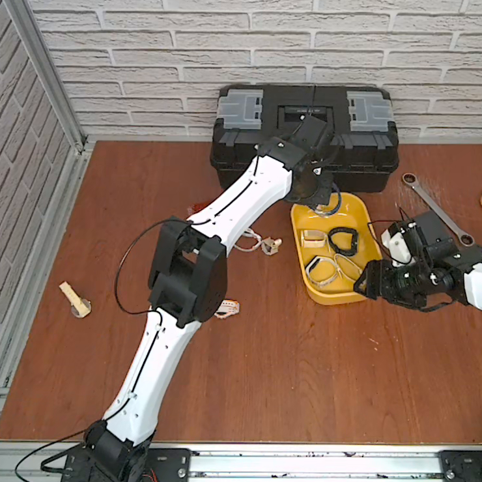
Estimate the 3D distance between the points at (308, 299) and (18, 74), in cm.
76.7
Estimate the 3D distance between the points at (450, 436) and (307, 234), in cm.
45.4
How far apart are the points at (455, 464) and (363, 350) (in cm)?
22.9
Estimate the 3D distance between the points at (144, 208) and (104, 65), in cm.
34.7
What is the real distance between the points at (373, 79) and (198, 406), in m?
0.802
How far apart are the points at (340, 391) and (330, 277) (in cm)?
21.8
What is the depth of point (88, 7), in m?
0.989
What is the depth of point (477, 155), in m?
1.218
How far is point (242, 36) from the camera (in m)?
1.044
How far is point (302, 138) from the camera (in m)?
0.805
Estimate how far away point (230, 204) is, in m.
0.652
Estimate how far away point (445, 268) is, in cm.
66.1
